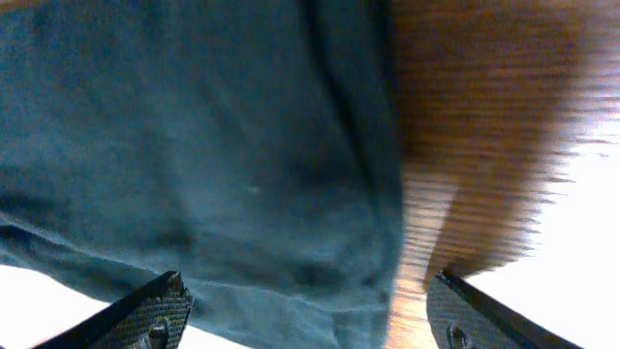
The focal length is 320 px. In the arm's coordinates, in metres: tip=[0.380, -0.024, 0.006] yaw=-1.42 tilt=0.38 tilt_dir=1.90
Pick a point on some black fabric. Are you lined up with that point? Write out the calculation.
Black fabric: at (199, 153)
Where the gripper would land: (321, 259)
Offset right in the picture ≈ -0.043 m
Offset up in the picture ≈ 0.033 m
Picture right, in the arm's axes = (cos(yaw), sin(yaw)) = (cos(-1.42), sin(-1.42)) = (0.150, -0.989)
Picture up, in the arm's axes = (-sin(yaw), cos(yaw)) = (0.989, 0.150)
Move = offset right × picture right + offset up × picture up = -0.043 × (0.150, -0.989) + 0.033 × (0.989, 0.150) = (0.026, 0.047) m
New position = tip + move = (0.380, -0.024) + (0.026, 0.047) = (0.406, 0.023) m
Length of the move = √(0.026² + 0.047²) = 0.054 m
Lined up (within 0.02 m)? 0.054 ≥ 0.02, so no
